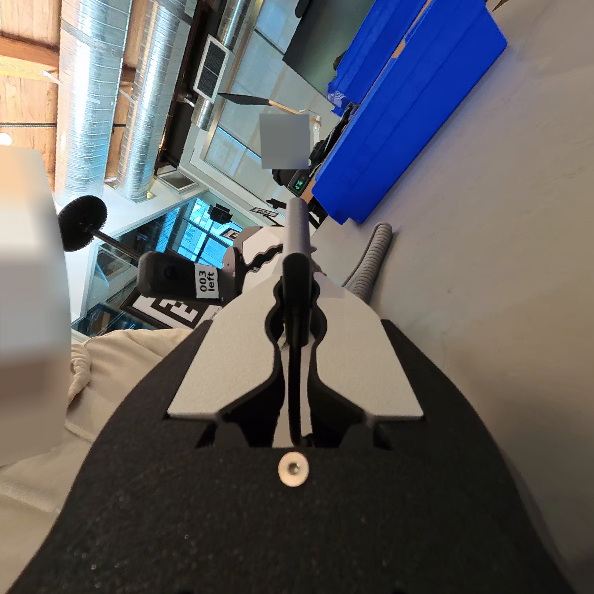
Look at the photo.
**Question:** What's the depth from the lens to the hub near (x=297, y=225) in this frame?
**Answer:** About 0.110 m.

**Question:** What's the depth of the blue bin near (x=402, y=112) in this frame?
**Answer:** About 0.336 m.

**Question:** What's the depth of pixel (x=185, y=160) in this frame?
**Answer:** About 4.924 m.

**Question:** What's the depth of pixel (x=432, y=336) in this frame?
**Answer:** About 0.159 m.

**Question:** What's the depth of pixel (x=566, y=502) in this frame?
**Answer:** About 0.077 m.

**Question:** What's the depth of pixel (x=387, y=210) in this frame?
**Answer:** About 0.352 m.

